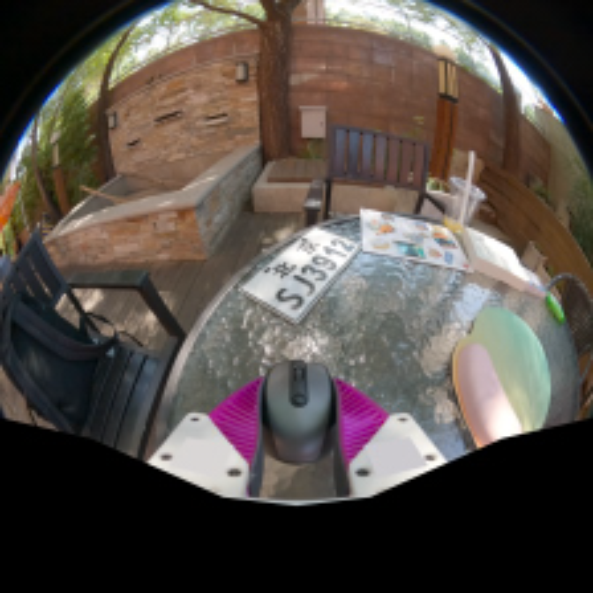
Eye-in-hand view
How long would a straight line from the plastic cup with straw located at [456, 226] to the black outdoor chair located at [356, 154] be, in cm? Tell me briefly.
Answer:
~67.4cm
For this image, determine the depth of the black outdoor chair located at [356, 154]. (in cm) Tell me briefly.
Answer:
86.5cm, roughly.
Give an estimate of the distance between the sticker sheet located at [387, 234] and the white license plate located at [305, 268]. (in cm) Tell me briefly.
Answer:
It comes to 17.8cm.
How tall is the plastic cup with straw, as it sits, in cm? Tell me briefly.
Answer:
It stands 17.2cm high.
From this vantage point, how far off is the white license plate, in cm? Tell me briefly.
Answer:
About 30.6cm from the camera.
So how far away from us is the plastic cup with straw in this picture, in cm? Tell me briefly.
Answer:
The camera is 39.3cm from the plastic cup with straw.
